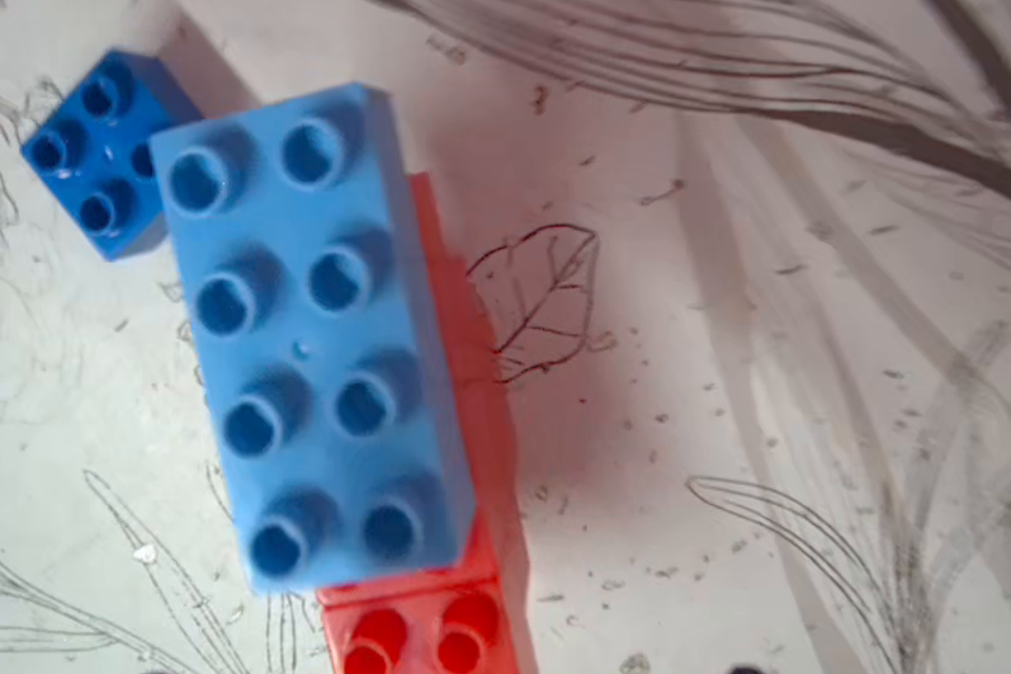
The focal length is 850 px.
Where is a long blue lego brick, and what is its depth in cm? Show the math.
Position in the image: (283, 184)
Edge pixels: (200, 369), (436, 317)
Size in pixels = sqrt((436 - 200)^2 + (369 - 317)^2) = 242 px
True size ≈ 3.4 cm
Depth = focal length * true size / size in pixels = 850 * 3.4 / 242 = 11.9 cm
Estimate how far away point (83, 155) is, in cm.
18.6
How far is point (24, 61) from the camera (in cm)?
20.6
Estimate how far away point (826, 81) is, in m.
0.180
